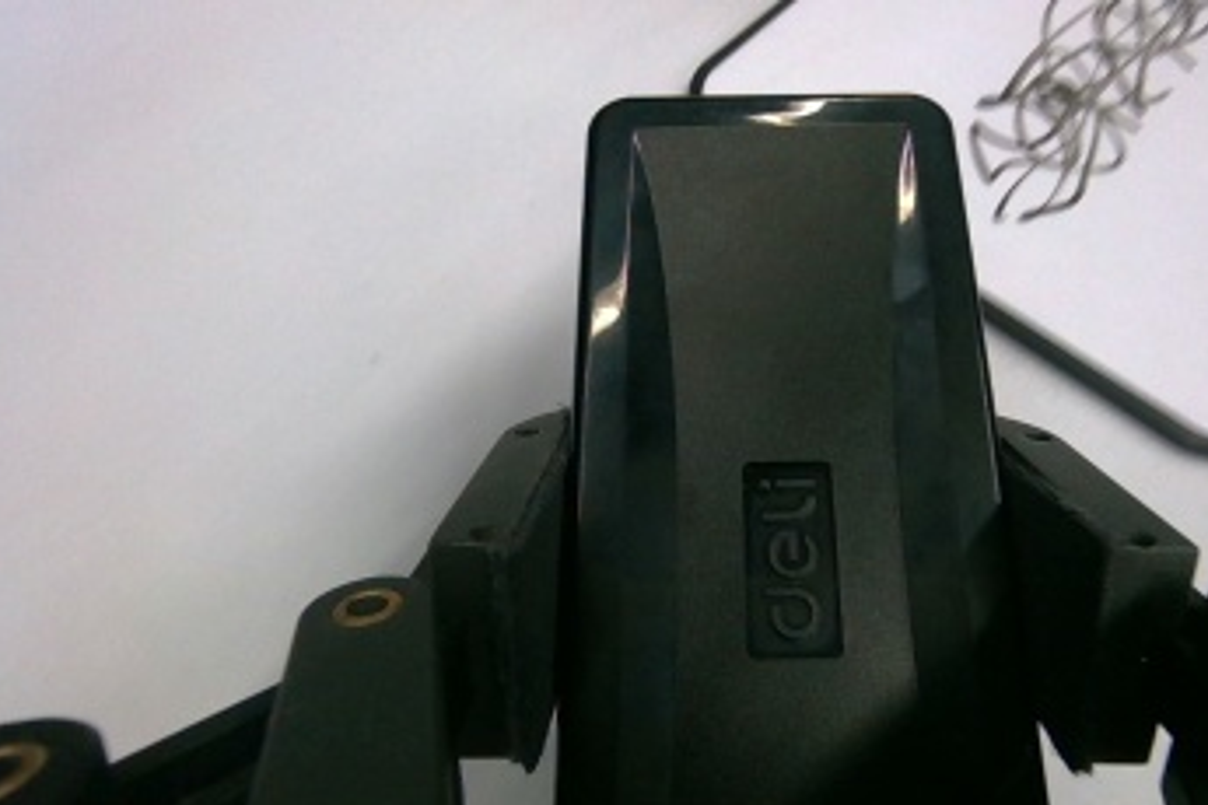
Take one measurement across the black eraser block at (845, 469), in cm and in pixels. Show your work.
Actual size ≈ 4.4 cm
Opposite edges: (575, 469), (996, 469)
Apparent size = 996 − 575 = 421 px
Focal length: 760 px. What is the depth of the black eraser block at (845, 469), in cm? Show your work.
Depth = focal length × actual size ÷ apparent size = 760 × 4.4 ÷ 421 = 7.9 cm
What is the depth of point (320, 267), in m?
0.173
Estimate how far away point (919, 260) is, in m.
0.086
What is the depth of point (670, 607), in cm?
7.5
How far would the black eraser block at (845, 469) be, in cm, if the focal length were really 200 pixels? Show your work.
Depth = focal length × actual size ÷ apparent size = 200 × 4.4 ÷ 421 = 2.1 cm
